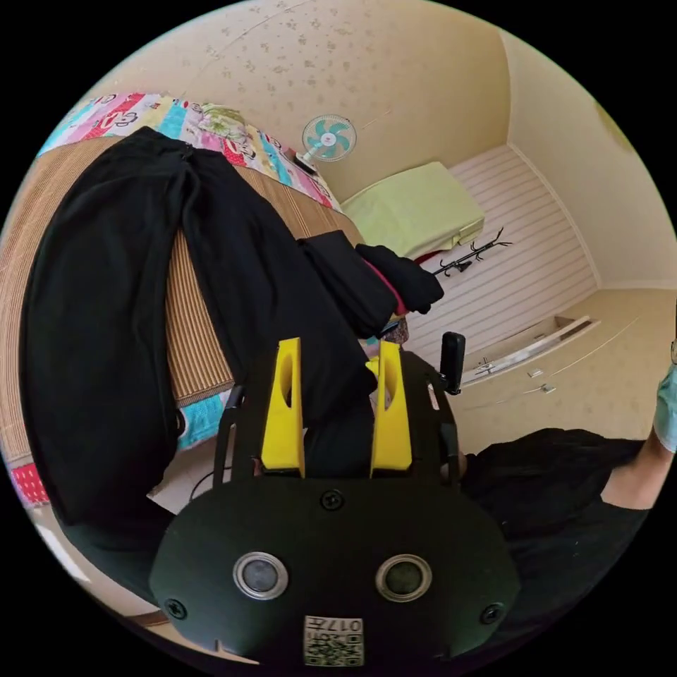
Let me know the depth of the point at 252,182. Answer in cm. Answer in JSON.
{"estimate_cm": 57.9}
